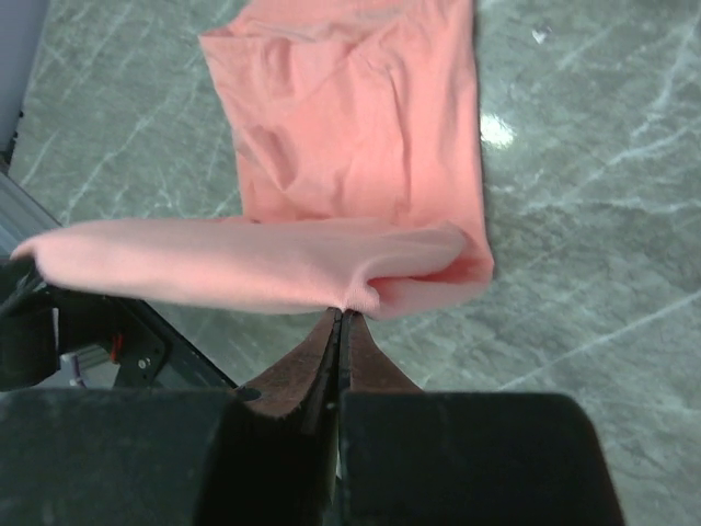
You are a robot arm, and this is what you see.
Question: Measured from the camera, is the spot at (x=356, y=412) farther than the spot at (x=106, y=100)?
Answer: nope

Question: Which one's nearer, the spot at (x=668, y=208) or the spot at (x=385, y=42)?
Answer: spot at (x=668, y=208)

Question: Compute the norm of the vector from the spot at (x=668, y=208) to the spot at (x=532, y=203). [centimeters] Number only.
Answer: 8.7

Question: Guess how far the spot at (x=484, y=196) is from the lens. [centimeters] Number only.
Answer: 33.6

